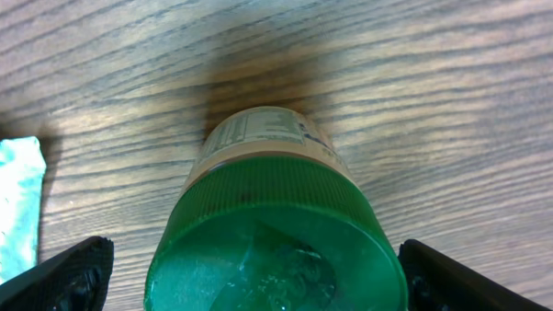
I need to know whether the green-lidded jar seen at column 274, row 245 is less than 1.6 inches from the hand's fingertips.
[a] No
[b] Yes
b
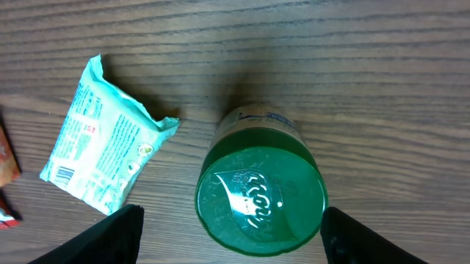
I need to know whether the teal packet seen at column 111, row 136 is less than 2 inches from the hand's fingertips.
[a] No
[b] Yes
a
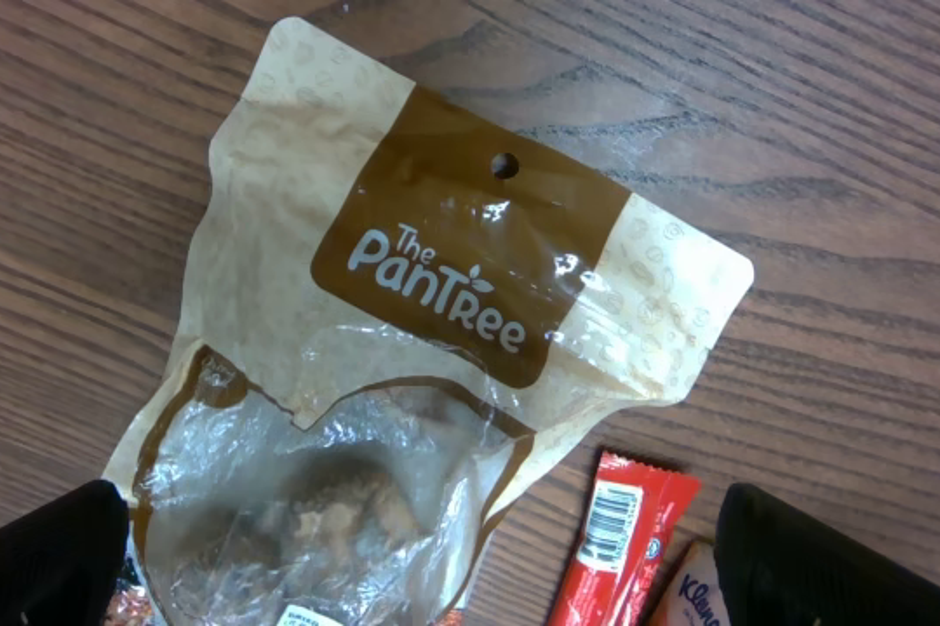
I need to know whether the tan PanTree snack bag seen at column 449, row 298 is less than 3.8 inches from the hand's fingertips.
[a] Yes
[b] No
a
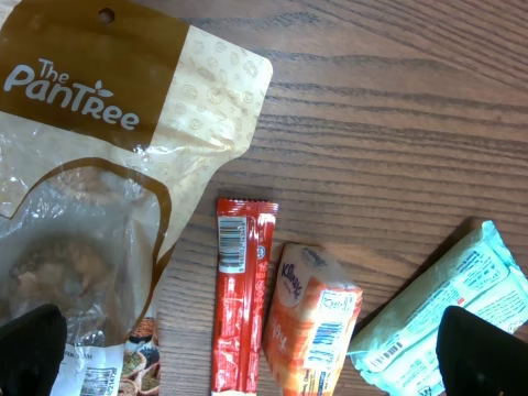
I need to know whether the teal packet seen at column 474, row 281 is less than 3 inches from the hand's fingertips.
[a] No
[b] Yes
a
